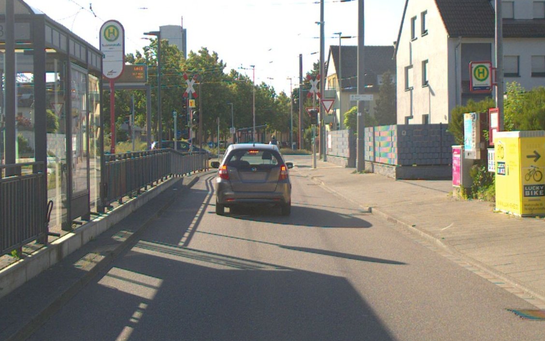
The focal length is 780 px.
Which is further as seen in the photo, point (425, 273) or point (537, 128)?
point (537, 128)

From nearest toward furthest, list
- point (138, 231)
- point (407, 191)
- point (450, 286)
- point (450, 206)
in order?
point (450, 286) < point (138, 231) < point (450, 206) < point (407, 191)

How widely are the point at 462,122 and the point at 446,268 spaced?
9842mm

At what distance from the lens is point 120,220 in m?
14.3

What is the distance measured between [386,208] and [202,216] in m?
4.24

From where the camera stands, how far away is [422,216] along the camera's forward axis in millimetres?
15595

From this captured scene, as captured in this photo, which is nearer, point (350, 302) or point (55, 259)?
point (350, 302)

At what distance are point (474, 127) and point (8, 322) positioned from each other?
45.9ft

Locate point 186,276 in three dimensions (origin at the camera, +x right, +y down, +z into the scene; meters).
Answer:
(-0.99, 1.16, 9.03)

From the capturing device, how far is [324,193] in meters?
24.7

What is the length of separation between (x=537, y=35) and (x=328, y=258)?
33793mm

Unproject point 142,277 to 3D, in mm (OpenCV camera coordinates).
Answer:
(-1493, 1169, 8958)

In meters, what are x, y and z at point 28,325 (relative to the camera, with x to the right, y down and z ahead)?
(-1.94, 1.17, 6.17)

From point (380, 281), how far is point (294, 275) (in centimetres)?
105

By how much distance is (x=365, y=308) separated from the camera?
7471 millimetres

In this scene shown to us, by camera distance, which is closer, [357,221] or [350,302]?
[350,302]

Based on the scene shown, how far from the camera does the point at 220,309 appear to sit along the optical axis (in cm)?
734

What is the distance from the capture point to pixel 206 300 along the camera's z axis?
25.3 ft

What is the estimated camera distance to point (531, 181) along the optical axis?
1441 cm

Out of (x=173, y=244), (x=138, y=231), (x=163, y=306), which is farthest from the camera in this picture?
(x=138, y=231)

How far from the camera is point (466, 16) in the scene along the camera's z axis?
1644 inches

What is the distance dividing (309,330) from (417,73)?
135ft

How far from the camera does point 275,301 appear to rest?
778cm
